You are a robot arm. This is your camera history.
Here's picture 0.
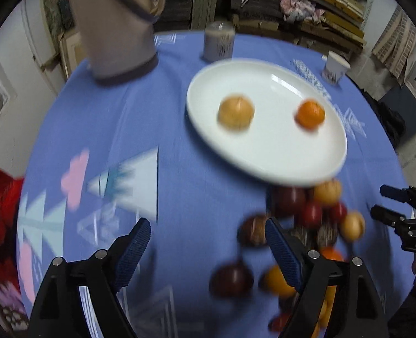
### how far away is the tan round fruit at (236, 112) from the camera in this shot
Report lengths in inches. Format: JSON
{"estimate_in": 7.5}

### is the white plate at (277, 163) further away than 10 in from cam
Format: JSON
{"estimate": false}

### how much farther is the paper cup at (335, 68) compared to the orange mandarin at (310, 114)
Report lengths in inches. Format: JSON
{"estimate_in": 3.3}

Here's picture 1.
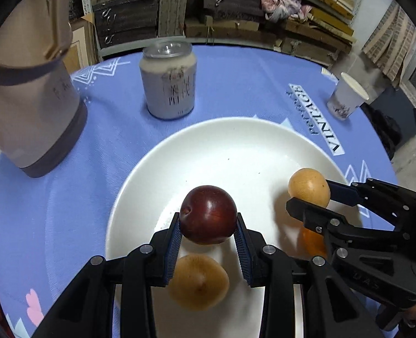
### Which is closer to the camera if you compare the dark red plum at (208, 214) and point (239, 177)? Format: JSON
{"estimate": "dark red plum at (208, 214)"}

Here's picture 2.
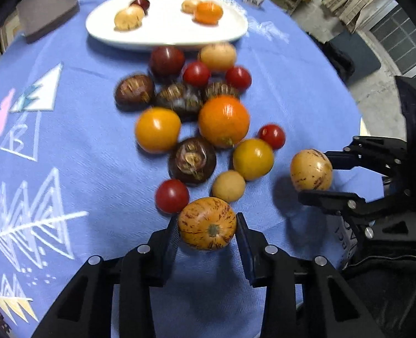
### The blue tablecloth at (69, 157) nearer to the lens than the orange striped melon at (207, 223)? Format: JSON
{"estimate": false}

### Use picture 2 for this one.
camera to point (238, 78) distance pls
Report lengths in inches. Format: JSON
{"estimate_in": 6.5}

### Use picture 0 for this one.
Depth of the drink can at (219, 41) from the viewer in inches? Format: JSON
{"estimate_in": 10.4}

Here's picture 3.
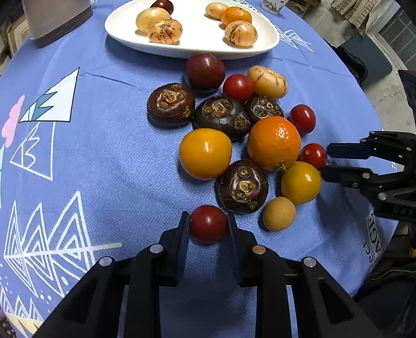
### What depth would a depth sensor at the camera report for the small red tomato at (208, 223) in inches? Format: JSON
{"estimate_in": 4.2}

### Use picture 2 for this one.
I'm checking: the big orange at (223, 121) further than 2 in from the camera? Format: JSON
{"estimate": true}

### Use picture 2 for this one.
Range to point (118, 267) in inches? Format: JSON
{"estimate_in": 2.6}

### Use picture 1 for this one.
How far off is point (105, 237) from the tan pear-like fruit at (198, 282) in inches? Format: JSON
{"estimate_in": 4.1}

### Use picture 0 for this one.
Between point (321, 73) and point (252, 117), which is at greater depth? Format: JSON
{"estimate": "point (321, 73)"}

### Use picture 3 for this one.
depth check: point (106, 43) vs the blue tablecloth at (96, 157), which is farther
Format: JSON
{"estimate": "point (106, 43)"}

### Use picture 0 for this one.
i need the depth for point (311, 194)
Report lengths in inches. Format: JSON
{"estimate_in": 6.6}

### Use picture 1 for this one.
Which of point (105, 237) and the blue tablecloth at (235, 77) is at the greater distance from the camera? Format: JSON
{"estimate": "blue tablecloth at (235, 77)"}

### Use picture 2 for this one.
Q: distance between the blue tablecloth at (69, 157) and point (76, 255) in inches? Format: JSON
{"estimate_in": 3.6}

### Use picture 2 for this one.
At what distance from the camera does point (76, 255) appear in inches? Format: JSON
{"estimate_in": 4.0}

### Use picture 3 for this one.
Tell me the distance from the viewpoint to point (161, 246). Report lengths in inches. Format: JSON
{"estimate_in": 3.1}

